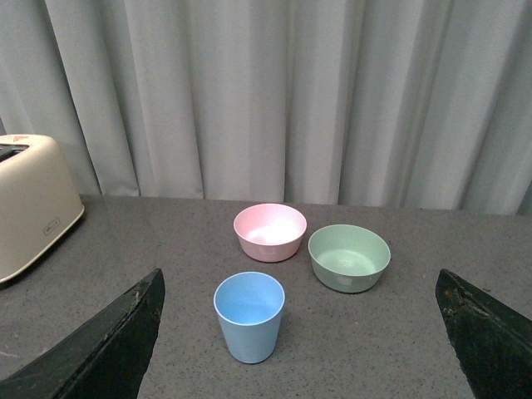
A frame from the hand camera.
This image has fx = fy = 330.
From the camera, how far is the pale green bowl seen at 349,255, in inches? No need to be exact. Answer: 21 in
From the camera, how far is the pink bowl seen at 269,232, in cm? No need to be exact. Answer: 60 cm
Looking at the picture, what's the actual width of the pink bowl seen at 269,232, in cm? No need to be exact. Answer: 11 cm
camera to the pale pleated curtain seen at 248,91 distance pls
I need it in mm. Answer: 567 mm
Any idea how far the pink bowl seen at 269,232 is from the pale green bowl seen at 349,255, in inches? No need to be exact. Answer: 6 in
